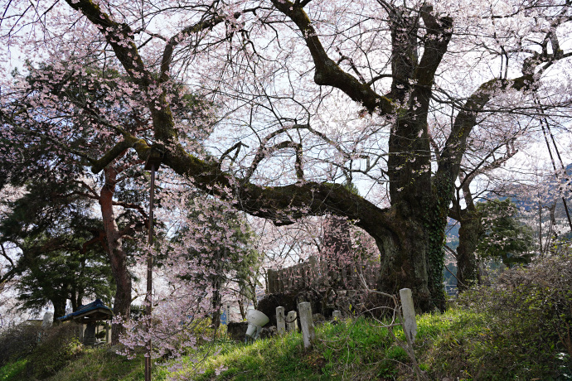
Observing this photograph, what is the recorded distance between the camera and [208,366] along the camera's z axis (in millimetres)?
6215

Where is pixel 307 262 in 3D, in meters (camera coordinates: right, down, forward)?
(0.52, 1.80, 9.21)

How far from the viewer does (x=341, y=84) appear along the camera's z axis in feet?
20.2

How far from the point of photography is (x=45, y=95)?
991 cm

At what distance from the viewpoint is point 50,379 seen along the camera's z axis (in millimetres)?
9406

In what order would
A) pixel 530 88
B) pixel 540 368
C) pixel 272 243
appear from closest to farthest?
pixel 540 368 → pixel 530 88 → pixel 272 243

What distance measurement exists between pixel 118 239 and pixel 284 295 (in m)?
6.46

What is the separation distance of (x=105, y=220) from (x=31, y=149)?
3.03 metres

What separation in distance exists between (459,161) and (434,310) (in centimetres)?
287

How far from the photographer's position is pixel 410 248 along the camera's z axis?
5.86m

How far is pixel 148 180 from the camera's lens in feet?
37.6

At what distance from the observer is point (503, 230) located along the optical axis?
13.8 metres

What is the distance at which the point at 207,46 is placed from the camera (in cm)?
692

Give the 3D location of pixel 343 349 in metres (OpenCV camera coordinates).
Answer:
(0.73, 2.02, 4.71)

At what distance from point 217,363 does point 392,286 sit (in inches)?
124

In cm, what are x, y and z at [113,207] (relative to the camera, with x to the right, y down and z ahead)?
(-625, 62, 1348)

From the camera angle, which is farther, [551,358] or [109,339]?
[109,339]

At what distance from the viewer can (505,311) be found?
3.38m

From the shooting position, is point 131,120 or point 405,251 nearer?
point 405,251

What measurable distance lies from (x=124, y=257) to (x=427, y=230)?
397 inches

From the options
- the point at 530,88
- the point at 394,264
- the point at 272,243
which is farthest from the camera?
the point at 272,243

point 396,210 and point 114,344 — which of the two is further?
point 114,344

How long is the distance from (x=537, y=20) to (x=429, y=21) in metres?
2.15
